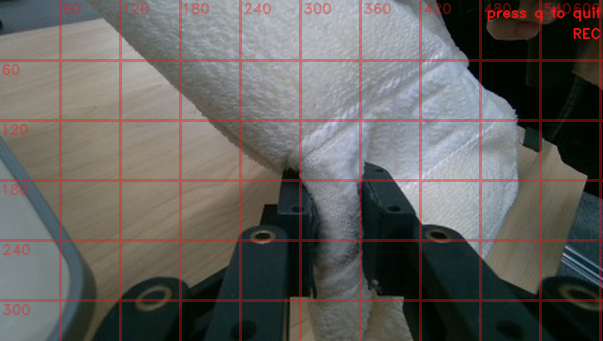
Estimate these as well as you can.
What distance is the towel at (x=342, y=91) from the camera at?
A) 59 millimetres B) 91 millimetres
B

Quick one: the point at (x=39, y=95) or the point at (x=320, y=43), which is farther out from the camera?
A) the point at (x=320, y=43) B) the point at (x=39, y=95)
B

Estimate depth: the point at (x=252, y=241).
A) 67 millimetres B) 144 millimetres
A

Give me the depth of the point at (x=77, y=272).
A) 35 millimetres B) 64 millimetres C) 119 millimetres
C

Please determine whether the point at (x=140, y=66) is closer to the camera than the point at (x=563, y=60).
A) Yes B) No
B

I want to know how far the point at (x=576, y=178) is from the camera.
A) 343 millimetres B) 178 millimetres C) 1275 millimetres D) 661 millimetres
A

